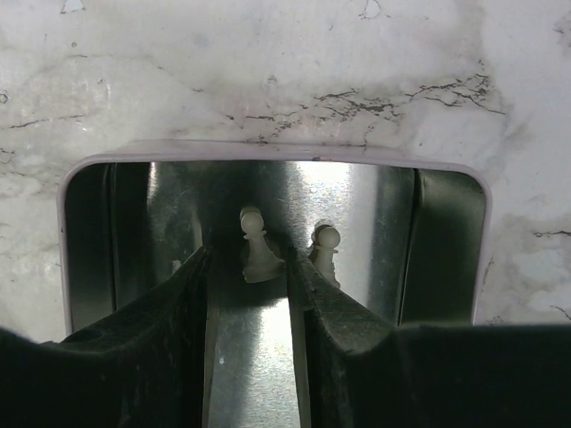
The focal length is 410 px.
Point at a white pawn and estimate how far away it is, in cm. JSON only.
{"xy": [263, 267], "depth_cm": 15.7}
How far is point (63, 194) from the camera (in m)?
0.100
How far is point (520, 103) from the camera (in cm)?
15.7
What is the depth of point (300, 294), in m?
0.101
